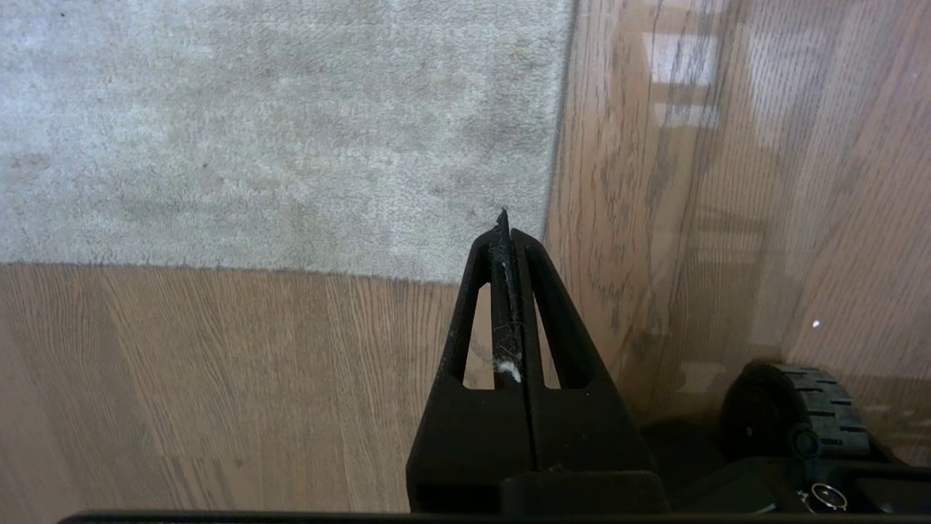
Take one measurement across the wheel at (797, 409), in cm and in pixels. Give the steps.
Physical span ~ 13.5 cm
Edge pixels: (722, 411), (855, 408)
Span in pixels = sqrt((855 - 722)**2 + (411 - 408)**2) = 133 px
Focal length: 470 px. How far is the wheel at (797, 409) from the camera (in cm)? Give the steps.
Distance = focal length * physical span / span in pixels = 470 * 13.5 / 133 = 47.7 cm
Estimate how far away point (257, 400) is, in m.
0.585
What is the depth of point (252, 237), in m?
0.485
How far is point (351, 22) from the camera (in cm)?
40.0
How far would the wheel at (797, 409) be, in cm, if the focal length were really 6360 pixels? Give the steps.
Distance = focal length * physical span / span in pixels = 6360 * 13.5 / 133 = 645.6 cm
